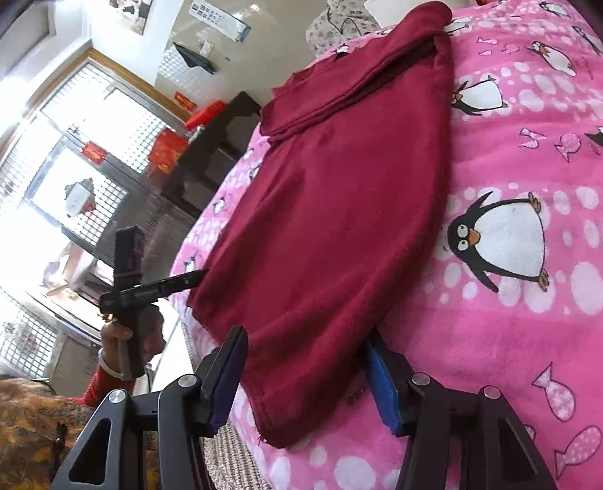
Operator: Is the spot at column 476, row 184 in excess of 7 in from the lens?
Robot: no
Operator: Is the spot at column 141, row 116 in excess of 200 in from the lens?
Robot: no
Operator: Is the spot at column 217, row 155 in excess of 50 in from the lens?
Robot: yes
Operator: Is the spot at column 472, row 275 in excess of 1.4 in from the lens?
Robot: yes
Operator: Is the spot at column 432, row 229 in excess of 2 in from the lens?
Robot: yes
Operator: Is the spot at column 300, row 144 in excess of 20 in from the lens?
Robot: no
